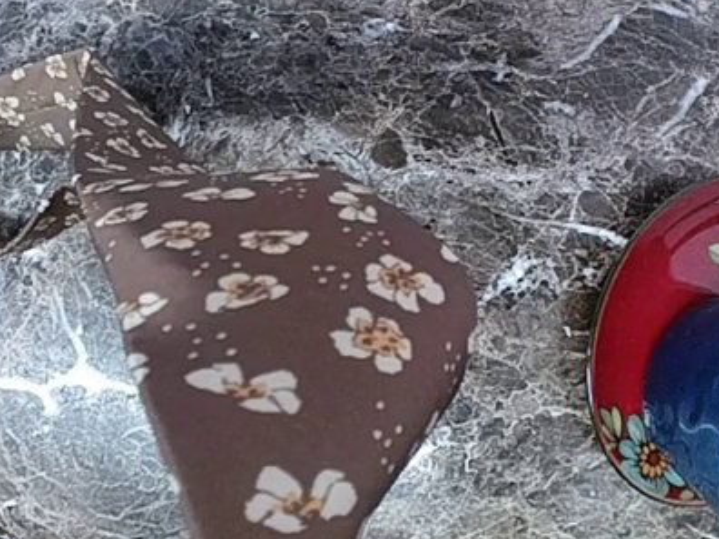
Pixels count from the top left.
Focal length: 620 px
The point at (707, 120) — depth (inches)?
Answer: Somewhere near 10.5 inches.
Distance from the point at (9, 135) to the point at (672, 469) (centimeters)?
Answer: Just about 35.9 centimeters.
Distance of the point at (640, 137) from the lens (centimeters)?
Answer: I'd say 26.7 centimeters.
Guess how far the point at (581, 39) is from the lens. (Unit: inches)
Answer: Estimated at 10.3 inches.
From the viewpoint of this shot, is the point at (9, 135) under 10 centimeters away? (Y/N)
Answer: N.
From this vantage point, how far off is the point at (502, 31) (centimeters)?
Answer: Estimated at 26.2 centimeters.
